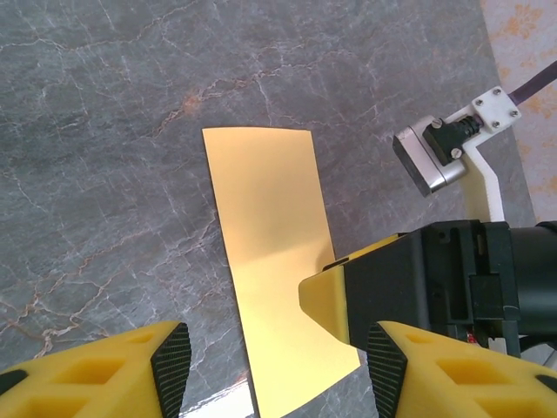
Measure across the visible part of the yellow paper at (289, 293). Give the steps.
Physical size ≈ 19.6 cm
Edge pixels: (255, 128), (311, 398)
Size in pixels = sqrt((311 - 255)^2 + (398 - 128)^2) = 276 px
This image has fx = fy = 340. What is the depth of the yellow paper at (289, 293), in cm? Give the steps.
Distance = focal length * physical size / size in pixels = 340 * 19.6 / 276 = 24.1 cm
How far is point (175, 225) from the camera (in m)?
0.20
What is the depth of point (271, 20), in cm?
27.7
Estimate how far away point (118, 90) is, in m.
0.20
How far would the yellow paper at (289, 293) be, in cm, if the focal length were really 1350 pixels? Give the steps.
Distance = focal length * physical size / size in pixels = 1350 * 19.6 / 276 = 95.9 cm
